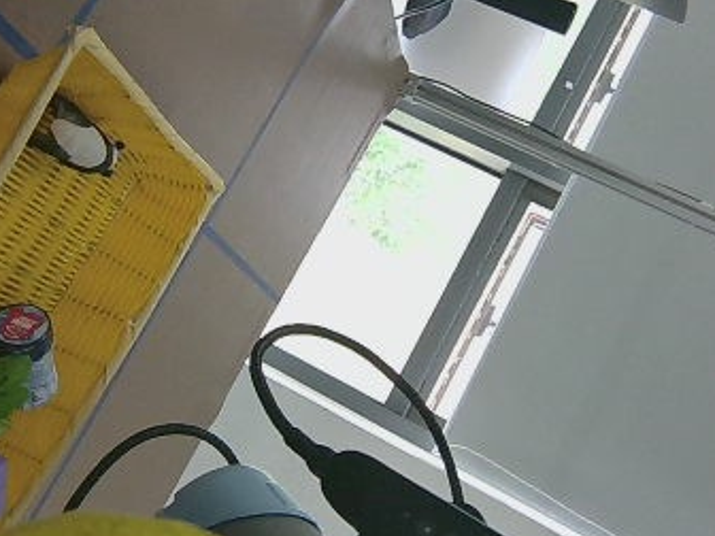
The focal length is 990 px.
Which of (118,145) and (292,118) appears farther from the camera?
(292,118)

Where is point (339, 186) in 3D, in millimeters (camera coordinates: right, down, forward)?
(-27, -122, 1468)

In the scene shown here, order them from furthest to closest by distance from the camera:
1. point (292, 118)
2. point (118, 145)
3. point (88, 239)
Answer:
1. point (292, 118)
2. point (88, 239)
3. point (118, 145)

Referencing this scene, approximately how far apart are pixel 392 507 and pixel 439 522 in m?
0.018

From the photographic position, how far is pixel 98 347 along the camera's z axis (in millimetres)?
856

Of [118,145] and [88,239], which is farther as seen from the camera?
[88,239]

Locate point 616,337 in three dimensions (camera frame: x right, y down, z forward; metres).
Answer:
(0.653, 0.174, 2.493)

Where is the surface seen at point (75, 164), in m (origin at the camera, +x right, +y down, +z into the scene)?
(-0.208, -0.076, 0.729)

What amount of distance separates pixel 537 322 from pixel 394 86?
120.1cm

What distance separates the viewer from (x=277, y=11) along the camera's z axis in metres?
0.992

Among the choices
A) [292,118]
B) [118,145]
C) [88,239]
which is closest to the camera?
[118,145]

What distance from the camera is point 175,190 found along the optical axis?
0.866 m

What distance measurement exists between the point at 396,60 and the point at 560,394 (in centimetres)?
130.3

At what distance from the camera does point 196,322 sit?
1.195 m

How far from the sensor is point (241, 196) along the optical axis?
113.6 cm

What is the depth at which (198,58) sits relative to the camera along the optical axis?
891 mm

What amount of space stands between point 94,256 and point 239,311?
47.6 centimetres

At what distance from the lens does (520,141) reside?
1.456m

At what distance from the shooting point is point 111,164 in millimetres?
742

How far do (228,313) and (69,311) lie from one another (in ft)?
1.438

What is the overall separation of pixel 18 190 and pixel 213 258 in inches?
16.97

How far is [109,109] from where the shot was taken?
0.726 metres
